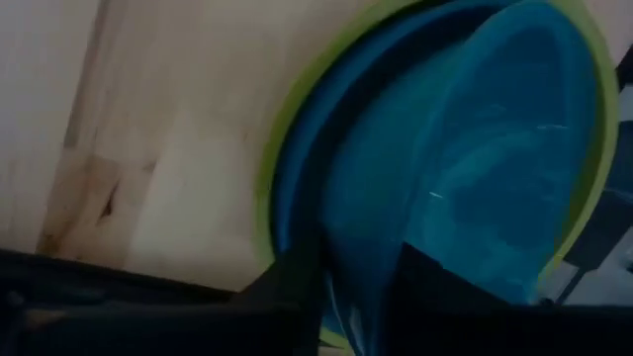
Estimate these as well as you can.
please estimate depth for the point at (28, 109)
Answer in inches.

It's about 6.2in away.

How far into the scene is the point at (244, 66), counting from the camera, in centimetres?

It's roughly 17.9cm from the lens.

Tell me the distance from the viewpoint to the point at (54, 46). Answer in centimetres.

It's roughly 15.3cm from the lens.

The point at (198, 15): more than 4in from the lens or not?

yep

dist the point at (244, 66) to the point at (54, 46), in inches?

Roughly 3.5in.

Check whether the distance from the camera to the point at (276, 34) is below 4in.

nope

